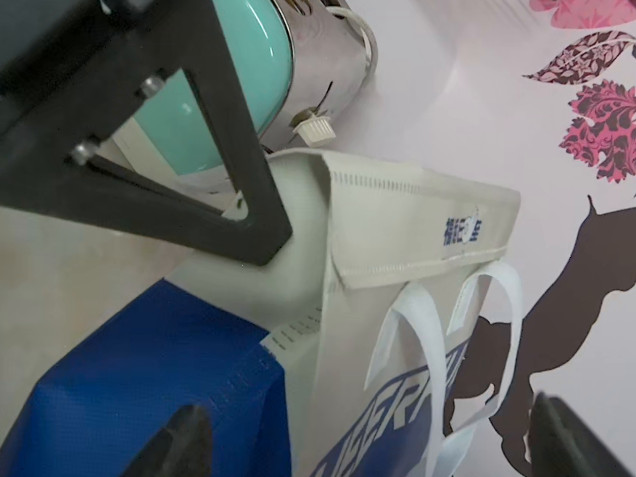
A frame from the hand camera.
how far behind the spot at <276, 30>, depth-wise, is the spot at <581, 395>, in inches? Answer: approx. 4.6 inches
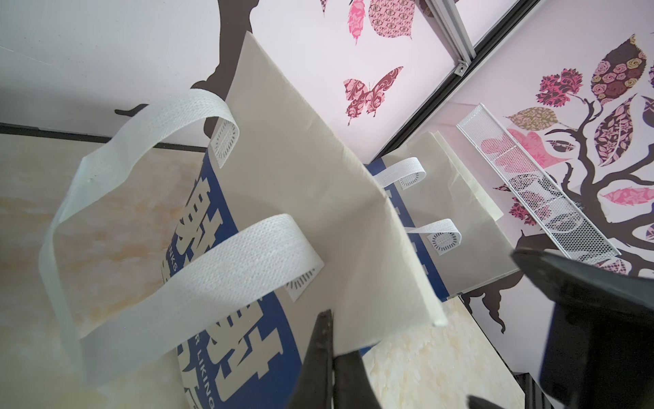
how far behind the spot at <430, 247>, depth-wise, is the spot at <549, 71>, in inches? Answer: approx. 12.1 inches
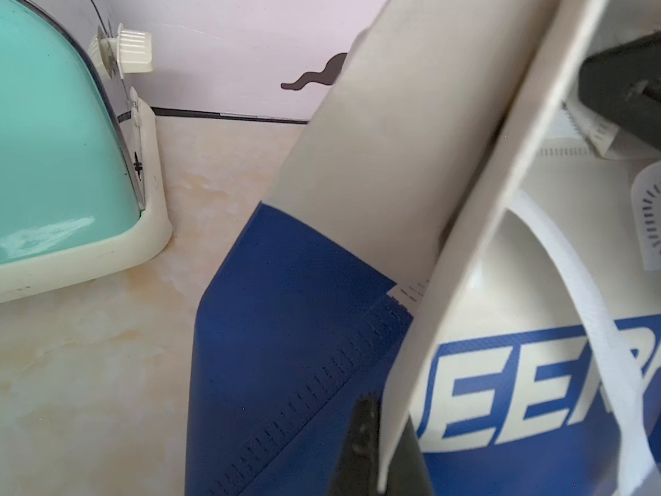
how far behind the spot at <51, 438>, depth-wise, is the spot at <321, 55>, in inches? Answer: approx. 7.1 inches
